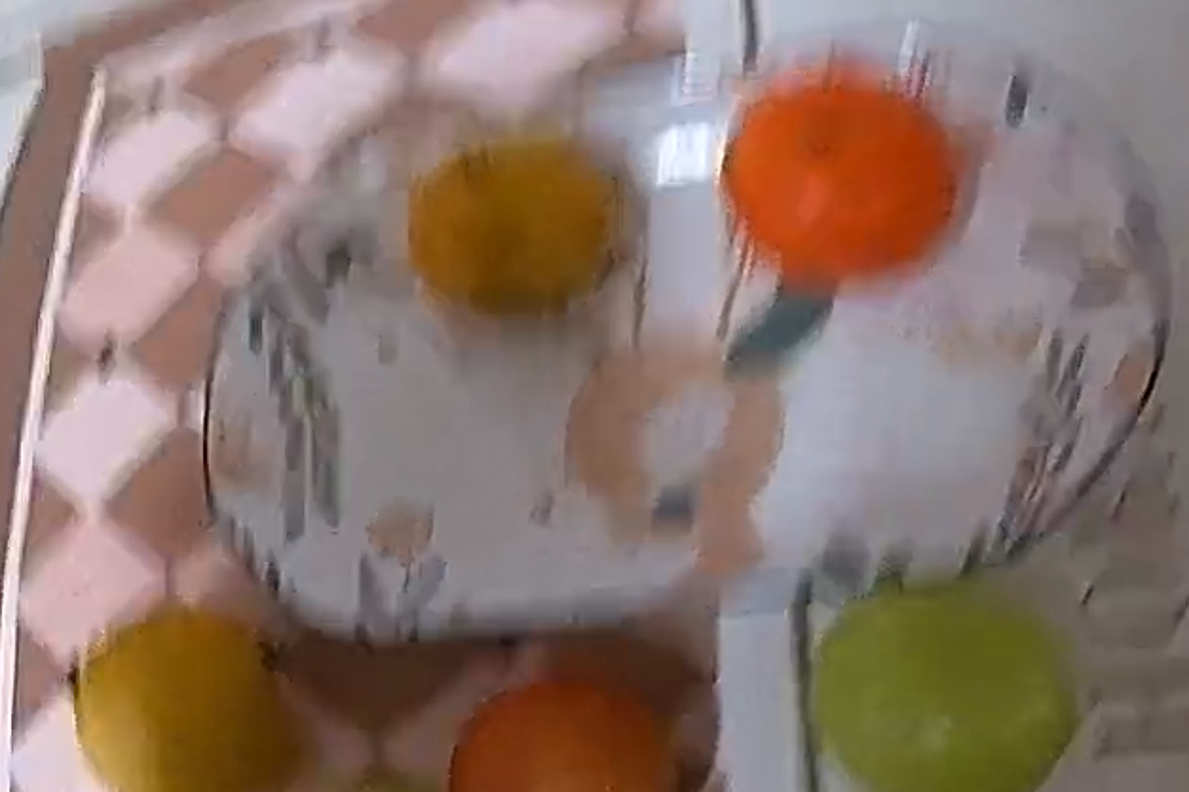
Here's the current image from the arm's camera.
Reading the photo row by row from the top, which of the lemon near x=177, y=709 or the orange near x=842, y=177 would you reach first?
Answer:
the orange
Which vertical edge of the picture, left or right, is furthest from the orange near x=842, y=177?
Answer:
left
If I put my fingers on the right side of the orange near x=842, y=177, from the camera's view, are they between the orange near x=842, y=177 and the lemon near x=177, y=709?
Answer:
no
